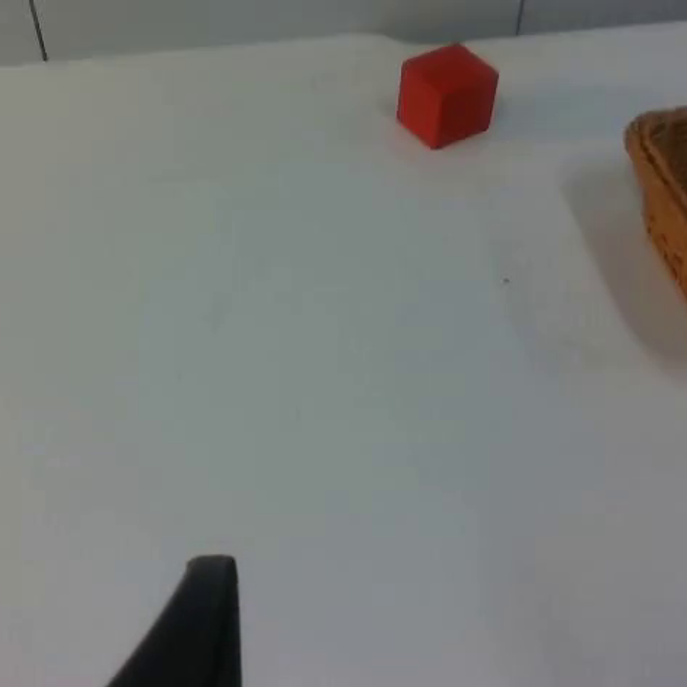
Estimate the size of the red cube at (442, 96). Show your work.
Physical size ≈ 7.4 cm
Opposite edges: (397, 112), (498, 78)
Size in pixels = √((498 − 397)² + (112 − 78)²) = 107 px
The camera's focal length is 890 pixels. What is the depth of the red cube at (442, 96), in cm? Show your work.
Distance from the camera = focal length × physical size ÷ size in pixels = 890 × 7.4 ÷ 107 = 61.6 cm
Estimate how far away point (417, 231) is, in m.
0.59
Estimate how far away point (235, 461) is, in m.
0.47
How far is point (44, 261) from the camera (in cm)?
58.0
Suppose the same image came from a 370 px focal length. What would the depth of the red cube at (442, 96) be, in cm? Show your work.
Distance from the camera = focal length × physical size ÷ size in pixels = 370 × 7.4 ÷ 107 = 25.6 cm
